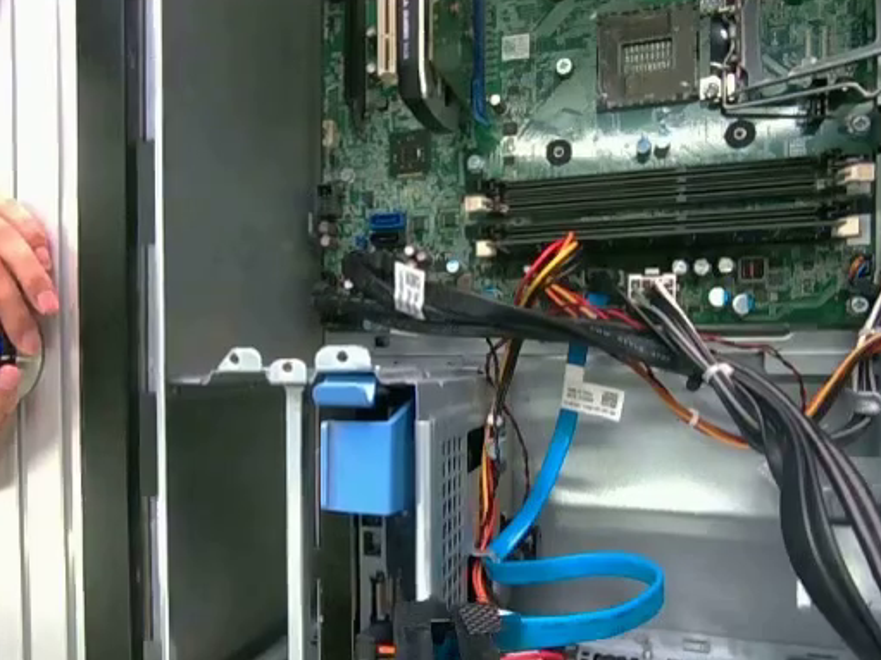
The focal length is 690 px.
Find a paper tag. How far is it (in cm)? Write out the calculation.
Location: (588, 398)
Opposite edges: (564, 386), (622, 399)
Span in pixels = √((622 - 564)² + (399 - 386)²) = 59 px
Real span ≈ 2.3 cm
Distance from the camera = focal length · real span / span in pixels = 690 · 2.3 / 59 = 26.9 cm
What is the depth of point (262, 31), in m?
0.29
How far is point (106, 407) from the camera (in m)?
0.20
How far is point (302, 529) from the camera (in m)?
0.20
